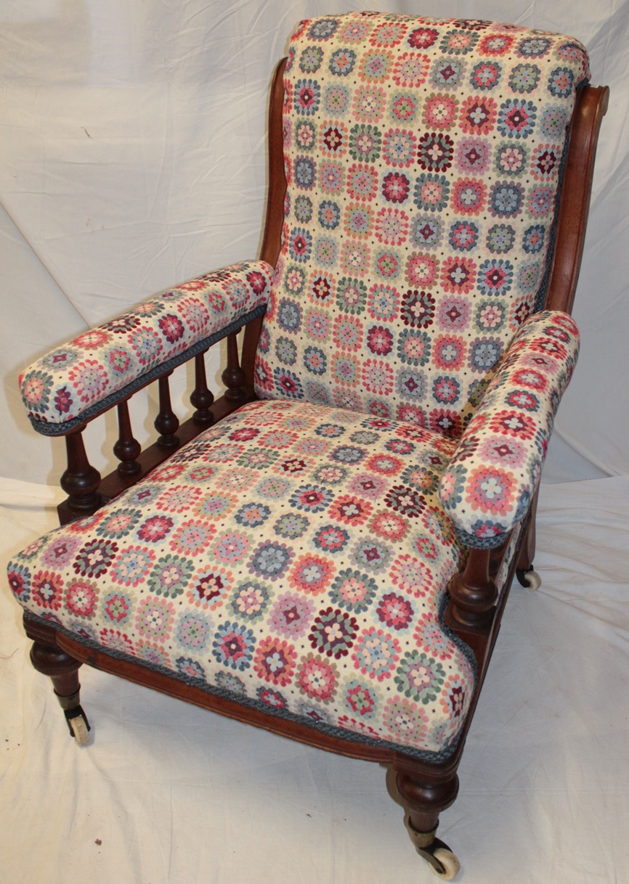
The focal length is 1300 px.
**How far away does the padded armrest at pixel (140, 345) sit from the point where this was shot?**
Approx. 1.71 m

**I wonder if the chair back panel at pixel (415, 210) is further away from the camera than the surface at (17, 33).**
No

**What's the z-distance of the seat cushion at pixel (279, 575) from the camera?**
Approx. 1.60 m

**what depth is the surface at (609, 451) at**
Approx. 2.46 m

**What's the distance to the spindle gallery under armrest at pixel (157, 453) from the camera position?**
Approx. 1.91 m

**the surface at (155, 198) further than 3 m from cam**
No

**How far off is the seat cushion at pixel (279, 575) from the spindle gallery under armrest at pixel (157, 453)?**
Approx. 0.39 m

